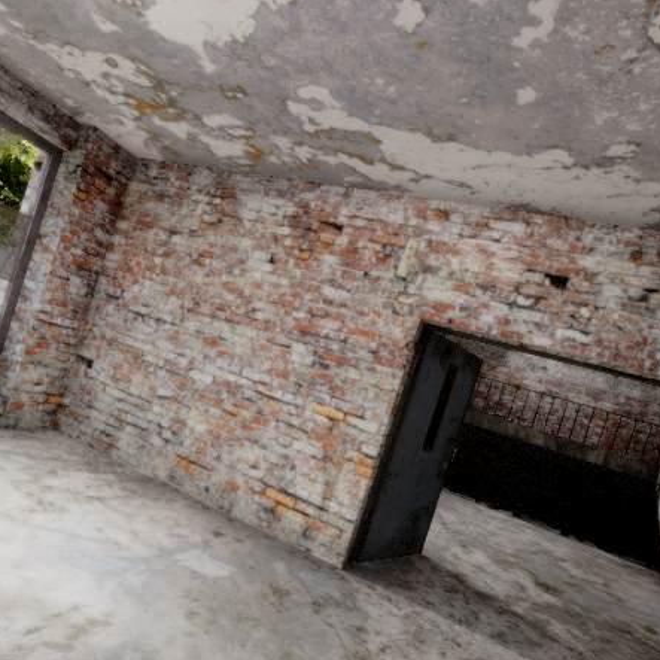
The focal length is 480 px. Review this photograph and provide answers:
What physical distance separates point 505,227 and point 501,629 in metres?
3.20

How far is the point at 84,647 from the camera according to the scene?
1956mm

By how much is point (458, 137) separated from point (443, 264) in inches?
42.9

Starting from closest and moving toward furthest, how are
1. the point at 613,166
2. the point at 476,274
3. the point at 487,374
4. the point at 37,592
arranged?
the point at 37,592
the point at 613,166
the point at 476,274
the point at 487,374

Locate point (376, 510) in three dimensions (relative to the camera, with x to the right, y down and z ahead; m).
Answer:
(0.40, 1.62, 4.12)

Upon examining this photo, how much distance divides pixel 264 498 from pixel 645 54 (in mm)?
3833

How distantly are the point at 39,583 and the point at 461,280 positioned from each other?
3.53 metres

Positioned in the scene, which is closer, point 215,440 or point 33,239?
point 215,440

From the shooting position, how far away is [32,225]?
4838 millimetres

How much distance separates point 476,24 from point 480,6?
10 centimetres

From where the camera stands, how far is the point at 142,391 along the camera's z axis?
4835 millimetres

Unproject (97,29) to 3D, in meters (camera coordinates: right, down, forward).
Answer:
(-1.53, -1.94, 3.26)

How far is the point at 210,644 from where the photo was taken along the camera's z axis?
2.27 metres

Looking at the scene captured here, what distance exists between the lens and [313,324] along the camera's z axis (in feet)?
14.3

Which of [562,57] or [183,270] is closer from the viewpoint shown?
[562,57]

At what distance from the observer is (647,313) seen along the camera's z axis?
3519mm

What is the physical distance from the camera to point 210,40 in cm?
303

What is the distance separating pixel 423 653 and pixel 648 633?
11.0 feet

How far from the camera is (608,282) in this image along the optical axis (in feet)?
12.0

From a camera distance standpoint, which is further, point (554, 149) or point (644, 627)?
point (644, 627)

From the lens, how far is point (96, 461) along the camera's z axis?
455 cm

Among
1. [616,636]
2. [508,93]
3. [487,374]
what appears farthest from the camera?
[487,374]

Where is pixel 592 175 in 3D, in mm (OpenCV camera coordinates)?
(1635, -949, 3194)
